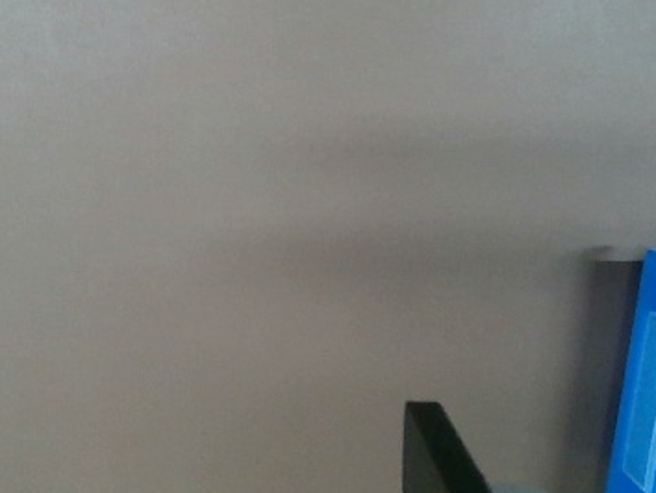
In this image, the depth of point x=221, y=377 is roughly 65 cm.
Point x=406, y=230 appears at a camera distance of 64 cm.
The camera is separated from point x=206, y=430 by 66 cm.
